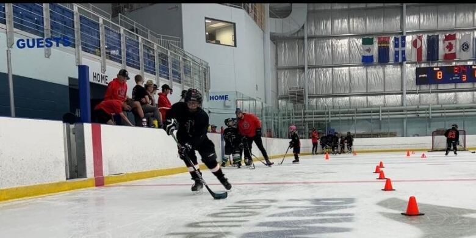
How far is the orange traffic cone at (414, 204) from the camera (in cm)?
329.7
